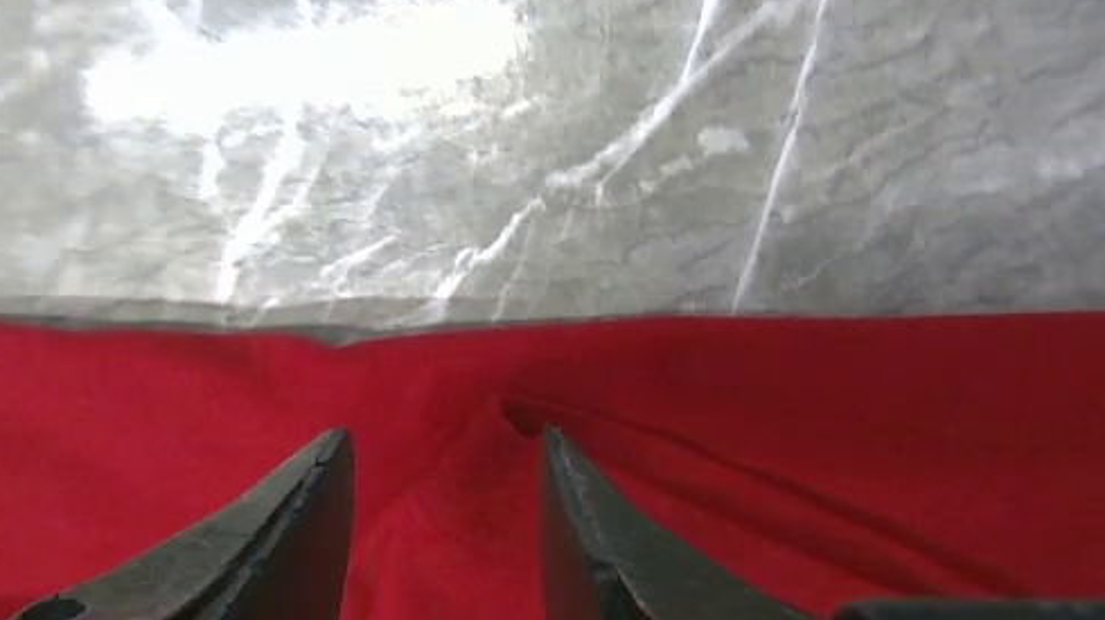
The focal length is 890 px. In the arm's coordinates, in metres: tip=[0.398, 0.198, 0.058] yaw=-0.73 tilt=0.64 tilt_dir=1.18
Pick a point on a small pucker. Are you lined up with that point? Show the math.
Small pucker: pixel (517, 413)
Where the gripper would land if lowered straight down: (491, 387)
Gap right in the image ~ 0.005 m
Gap up in the image ~ -0.006 m
Image right, in the arm's axes = (cos(yaw), sin(yaw)) = (cos(-0.73), sin(-0.73)) = (0.745, -0.667)
Image up, in the arm's axes = (-sin(yaw), cos(yaw)) = (0.667, 0.745)
Move = gap right * image right + gap up * image up = 0.005 * (0.745, -0.667) + (-0.006) * (0.667, 0.745) = (0.000, -0.008) m
New position = tip + move = (0.398, 0.198) + (0.000, -0.008) = (0.398, 0.190) m
Length of the move = sqrt(0.000**2 + (-0.008)**2) = 0.008 m
Lined up (within 0.02 m)? 0.008 < 0.02, so yes
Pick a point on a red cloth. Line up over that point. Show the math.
Red cloth: pixel (7, 463)
Where the gripper would land if lowered straight down: (491, 387)
Gap right in the image ~ -0.126 m
Gap up in the image ~ -0.031 m
Image right, in the arm's axes = (cos(yaw), sin(yaw)) = (cos(-0.73), sin(-0.73)) = (0.745, -0.667)
Image up, in the arm's axes = (-sin(yaw), cos(yaw)) = (0.667, 0.745)
Move = gap right * image right + gap up * image up = -0.126 * (0.745, -0.667) + (-0.031) * (0.667, 0.745) = (-0.115, 0.061) m
New position = tip + move = (0.398, 0.198) + (-0.115, 0.061) = (0.283, 0.259) m
Length of the move = sqrt((-0.115)**2 + 0.061**2) = 0.130 m
Lined up before the move (within 0.02 m)? 0.130 >= 0.02, so no
